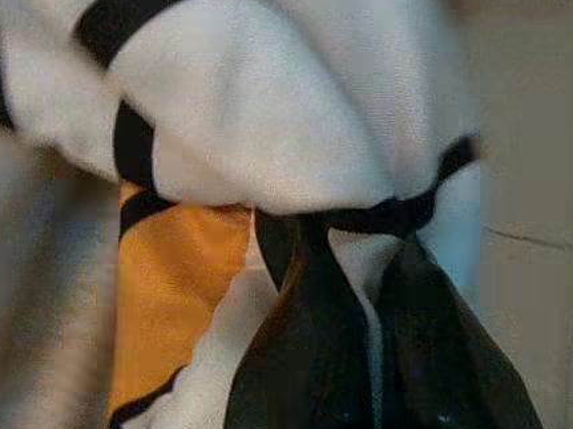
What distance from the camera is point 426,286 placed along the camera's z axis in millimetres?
73

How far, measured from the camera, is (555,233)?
663 millimetres

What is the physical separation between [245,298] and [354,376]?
0.150 ft

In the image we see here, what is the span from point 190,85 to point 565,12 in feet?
2.90

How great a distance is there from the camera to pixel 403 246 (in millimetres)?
77

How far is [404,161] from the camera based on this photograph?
86 millimetres

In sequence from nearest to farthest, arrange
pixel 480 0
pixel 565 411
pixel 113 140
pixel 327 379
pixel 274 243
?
pixel 327 379, pixel 274 243, pixel 113 140, pixel 565 411, pixel 480 0

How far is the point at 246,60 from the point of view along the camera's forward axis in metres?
0.07

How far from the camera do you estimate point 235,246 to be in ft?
0.41

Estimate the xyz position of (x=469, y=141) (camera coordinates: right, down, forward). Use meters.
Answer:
(0.033, -0.013, 0.096)

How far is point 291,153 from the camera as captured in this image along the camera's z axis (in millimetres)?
73

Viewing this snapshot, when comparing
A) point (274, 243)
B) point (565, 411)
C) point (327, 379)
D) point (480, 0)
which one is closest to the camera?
point (327, 379)

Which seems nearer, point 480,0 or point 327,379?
point 327,379

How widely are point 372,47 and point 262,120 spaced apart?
22mm

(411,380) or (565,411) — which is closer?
(411,380)

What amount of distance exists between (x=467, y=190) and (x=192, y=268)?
0.211ft

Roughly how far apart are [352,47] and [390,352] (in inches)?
1.76

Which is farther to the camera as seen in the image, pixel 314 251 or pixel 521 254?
pixel 521 254

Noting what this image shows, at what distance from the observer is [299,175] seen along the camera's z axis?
0.07 metres

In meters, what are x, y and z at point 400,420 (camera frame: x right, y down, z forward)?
(0.014, 0.025, 0.065)

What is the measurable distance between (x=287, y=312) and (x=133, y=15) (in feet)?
0.15

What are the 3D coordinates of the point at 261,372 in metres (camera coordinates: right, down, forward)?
(-0.003, 0.019, 0.067)

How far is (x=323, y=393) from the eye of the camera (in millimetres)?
62
